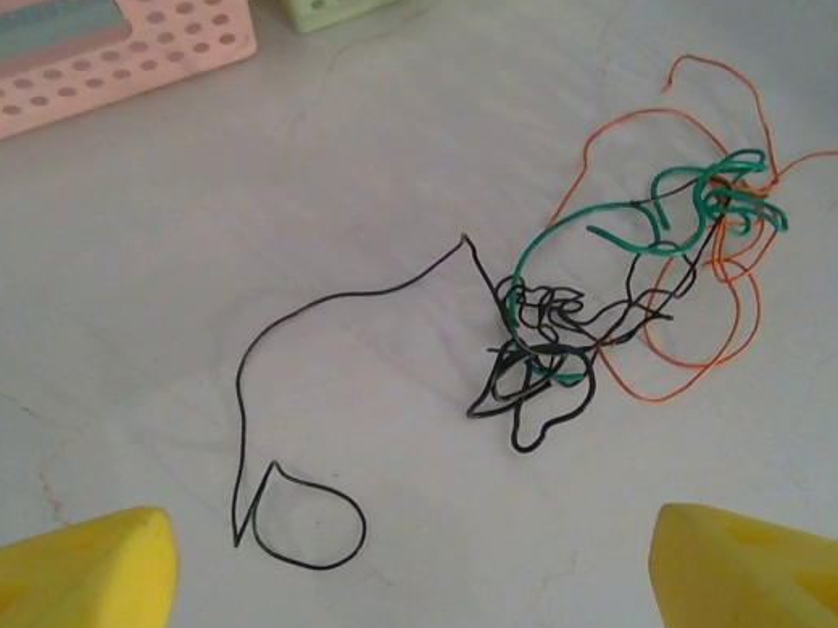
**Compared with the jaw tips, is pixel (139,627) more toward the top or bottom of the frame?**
bottom

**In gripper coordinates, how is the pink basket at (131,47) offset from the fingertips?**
14.0 cm left, 5.0 cm up, 26.9 cm forward

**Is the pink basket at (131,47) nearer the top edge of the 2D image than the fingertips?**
yes

